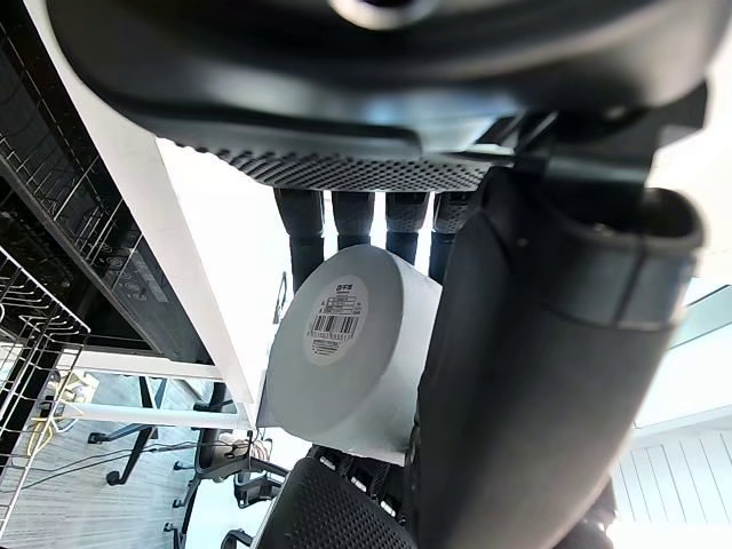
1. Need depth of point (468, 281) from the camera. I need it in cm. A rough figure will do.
Approx. 6 centimetres.
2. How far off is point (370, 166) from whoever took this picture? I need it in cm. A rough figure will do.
Approx. 8 centimetres.
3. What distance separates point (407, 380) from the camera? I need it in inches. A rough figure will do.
Approx. 4 inches.
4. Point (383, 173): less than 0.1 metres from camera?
Yep.
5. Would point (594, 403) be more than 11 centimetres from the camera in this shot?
Nope.
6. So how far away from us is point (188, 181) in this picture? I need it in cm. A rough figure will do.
Approx. 25 centimetres.
